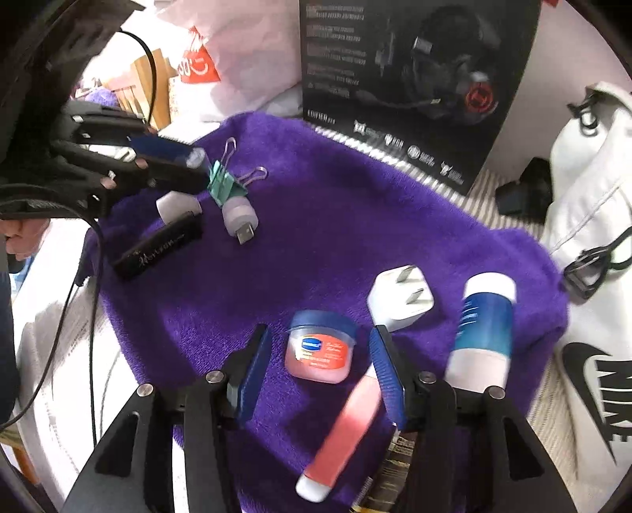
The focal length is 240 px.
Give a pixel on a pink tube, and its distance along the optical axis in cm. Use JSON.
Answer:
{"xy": [347, 426], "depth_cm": 10.1}

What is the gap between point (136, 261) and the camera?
0.145 m

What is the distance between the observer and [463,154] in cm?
16.9

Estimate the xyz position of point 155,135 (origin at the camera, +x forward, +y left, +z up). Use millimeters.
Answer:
(118, 113, 91)

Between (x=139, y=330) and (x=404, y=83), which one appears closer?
(x=139, y=330)

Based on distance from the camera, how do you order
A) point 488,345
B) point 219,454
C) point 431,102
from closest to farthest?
point 219,454
point 488,345
point 431,102

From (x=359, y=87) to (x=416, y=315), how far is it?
0.682 ft

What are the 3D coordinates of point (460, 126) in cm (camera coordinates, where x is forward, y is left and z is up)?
(15.1, -11.5, 11.8)

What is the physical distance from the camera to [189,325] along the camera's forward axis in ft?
0.450

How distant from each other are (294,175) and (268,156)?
0.038 m

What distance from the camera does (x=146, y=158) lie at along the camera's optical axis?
98 millimetres

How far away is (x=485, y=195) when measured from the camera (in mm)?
206

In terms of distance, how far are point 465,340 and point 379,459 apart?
0.079 meters

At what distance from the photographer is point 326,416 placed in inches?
4.45

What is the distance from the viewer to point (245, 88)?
0.687 ft

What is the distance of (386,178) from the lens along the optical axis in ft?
0.530

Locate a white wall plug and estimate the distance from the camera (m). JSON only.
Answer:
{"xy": [399, 300], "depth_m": 0.116}

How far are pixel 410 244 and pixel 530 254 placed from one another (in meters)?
0.092

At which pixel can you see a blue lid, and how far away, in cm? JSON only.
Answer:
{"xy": [322, 320], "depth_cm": 12.0}

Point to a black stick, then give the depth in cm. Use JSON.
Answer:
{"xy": [158, 248], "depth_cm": 15.3}

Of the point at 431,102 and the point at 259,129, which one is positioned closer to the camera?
the point at 431,102
